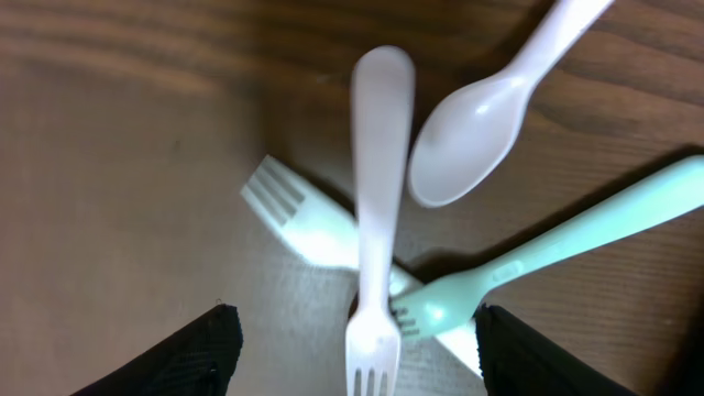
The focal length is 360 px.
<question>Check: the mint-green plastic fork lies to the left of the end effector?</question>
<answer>no</answer>
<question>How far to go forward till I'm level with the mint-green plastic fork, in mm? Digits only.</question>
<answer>44</answer>
